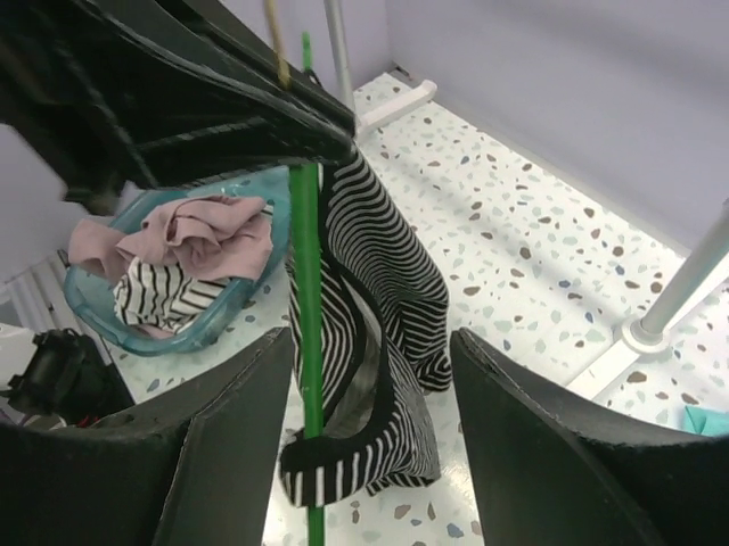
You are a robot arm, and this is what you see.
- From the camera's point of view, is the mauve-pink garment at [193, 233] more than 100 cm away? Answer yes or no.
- no
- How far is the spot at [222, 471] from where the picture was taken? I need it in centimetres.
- 8.1 cm from the camera.
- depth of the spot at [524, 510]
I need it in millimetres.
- 75 mm, roughly.
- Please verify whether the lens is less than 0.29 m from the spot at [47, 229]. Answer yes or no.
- no
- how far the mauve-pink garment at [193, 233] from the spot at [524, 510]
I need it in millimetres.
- Looks like 570 mm.
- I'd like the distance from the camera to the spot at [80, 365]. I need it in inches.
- 21.2 in or so.
